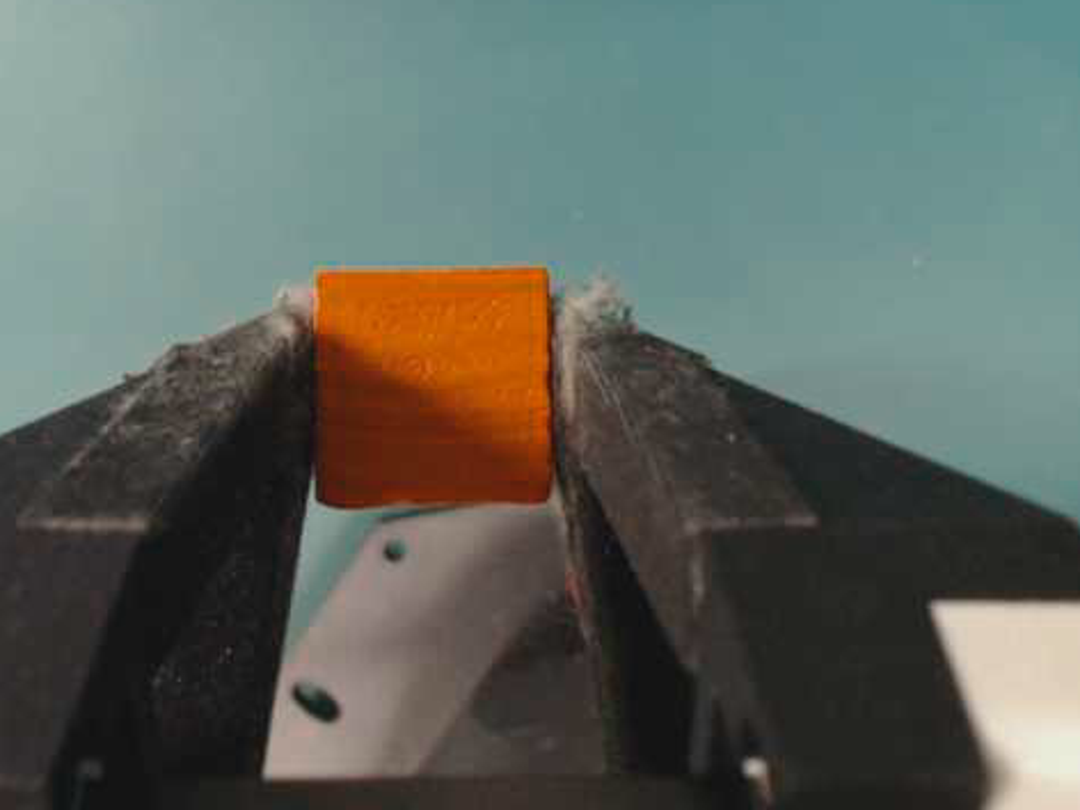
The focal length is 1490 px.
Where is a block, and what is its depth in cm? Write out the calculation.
Location: (433, 353)
Endpoints: (431, 272), (434, 503)
Span in the image = sqrt((434 - 431)^2 + (503 - 272)^2) = 231 px
True span ≈ 2.4 cm
Distance = focal length * true span / span in the image = 1490 * 2.4 / 231 = 15.5 cm
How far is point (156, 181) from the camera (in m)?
0.357
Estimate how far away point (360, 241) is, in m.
0.352
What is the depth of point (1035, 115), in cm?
33.9
